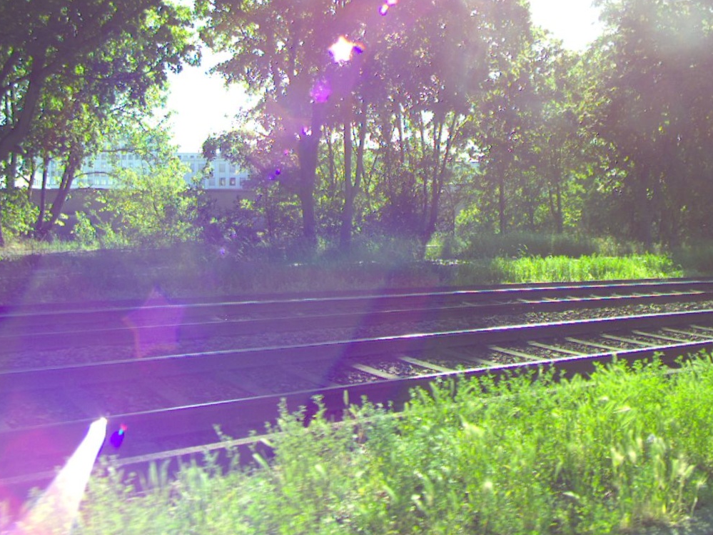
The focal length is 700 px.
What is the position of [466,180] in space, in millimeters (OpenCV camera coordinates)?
(6294, -4951, 42550)

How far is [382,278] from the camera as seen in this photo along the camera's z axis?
12739 millimetres

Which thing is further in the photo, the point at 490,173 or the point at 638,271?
the point at 490,173

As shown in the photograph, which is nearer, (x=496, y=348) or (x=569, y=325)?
(x=496, y=348)

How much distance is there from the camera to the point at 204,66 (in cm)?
2589

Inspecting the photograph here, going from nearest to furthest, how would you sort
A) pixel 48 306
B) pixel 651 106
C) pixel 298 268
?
pixel 48 306, pixel 298 268, pixel 651 106

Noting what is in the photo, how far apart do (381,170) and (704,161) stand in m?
13.2

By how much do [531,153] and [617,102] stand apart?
4.32 metres

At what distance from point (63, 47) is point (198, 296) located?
471 inches

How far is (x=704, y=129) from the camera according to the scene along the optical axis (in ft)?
123

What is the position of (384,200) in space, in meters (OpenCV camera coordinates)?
(1.16, -2.90, 31.88)

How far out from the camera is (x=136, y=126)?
3990 centimetres

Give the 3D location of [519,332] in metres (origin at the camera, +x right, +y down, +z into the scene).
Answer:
(1.86, 0.71, 8.69)

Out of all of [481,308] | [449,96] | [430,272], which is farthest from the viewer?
[449,96]

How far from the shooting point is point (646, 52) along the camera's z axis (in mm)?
30445

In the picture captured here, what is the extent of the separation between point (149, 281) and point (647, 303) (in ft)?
24.7

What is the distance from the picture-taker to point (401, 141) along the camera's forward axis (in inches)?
1414

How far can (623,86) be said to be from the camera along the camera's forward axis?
3113cm

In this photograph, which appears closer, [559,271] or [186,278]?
[186,278]

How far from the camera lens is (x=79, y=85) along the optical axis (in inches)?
856

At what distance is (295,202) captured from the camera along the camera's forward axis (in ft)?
111

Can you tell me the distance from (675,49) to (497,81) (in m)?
6.53

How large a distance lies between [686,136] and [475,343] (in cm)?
2652
